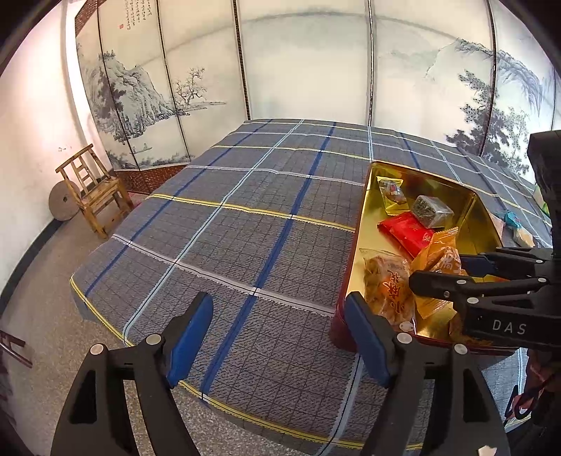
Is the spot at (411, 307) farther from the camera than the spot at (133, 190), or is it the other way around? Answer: The spot at (133, 190).
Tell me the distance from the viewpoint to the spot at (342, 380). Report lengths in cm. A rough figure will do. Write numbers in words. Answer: Thirteen centimetres.
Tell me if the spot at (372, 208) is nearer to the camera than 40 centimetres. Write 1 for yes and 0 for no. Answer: 1
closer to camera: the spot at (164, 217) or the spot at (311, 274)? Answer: The spot at (311, 274).
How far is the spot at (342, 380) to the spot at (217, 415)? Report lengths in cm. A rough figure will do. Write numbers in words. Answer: Ten centimetres.
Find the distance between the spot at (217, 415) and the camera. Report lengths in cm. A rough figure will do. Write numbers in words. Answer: Twelve centimetres.
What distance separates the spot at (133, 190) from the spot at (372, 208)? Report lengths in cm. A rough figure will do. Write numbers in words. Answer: One hundred eighty-nine centimetres.
